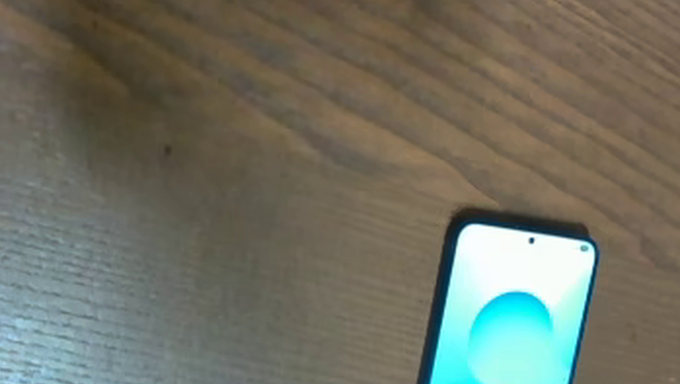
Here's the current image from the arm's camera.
Operator: Depth to point column 365, row 71, please. In centimeters, please. Answer in a sentence.
Robot: The camera is separated from point column 365, row 71 by 24.8 cm.
Operator: what depth is point column 24, row 67 at
In centimeters, please. Answer in a sentence.
Robot: From where the picture was taken, point column 24, row 67 is about 20.8 cm away.
Operator: How far is point column 378, row 293 to point column 365, row 71 in centimeters? Answer in a sentence.
Robot: The direct distance between point column 378, row 293 and point column 365, row 71 works out to 8.9 cm.
Operator: How far from point column 404, row 318 is point column 24, row 67 in centimeters? Answer in a sentence.
Robot: Between point column 24, row 67 and point column 404, row 318, the distance is 16.8 cm.
Operator: From where this photo was taken, how far away is point column 583, row 174 in centimeters? Answer in a sentence.
Robot: Point column 583, row 174 lies at roughly 28.7 cm from the camera.
Operator: How far is point column 378, row 293 from me, looking through this camera in centimeters? Answer in a sentence.
Robot: Point column 378, row 293 sits 25.7 cm from the camera.
Operator: Camera distance of point column 649, row 258 in centimeters? Answer in a sentence.
Robot: The image puts point column 649, row 258 at a depth of 30.4 cm.
